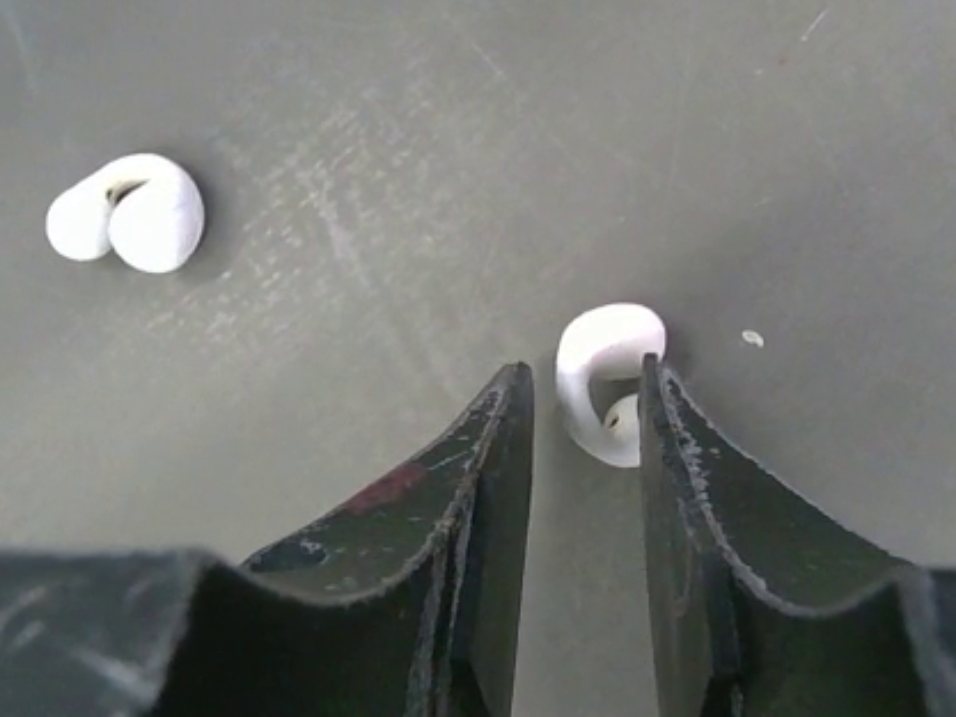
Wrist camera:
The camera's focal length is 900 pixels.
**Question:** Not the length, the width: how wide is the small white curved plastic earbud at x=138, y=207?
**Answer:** 2.7cm

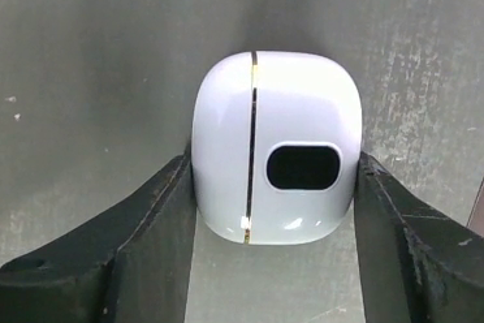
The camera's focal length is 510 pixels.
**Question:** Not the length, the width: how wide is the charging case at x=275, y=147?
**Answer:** 4.3cm

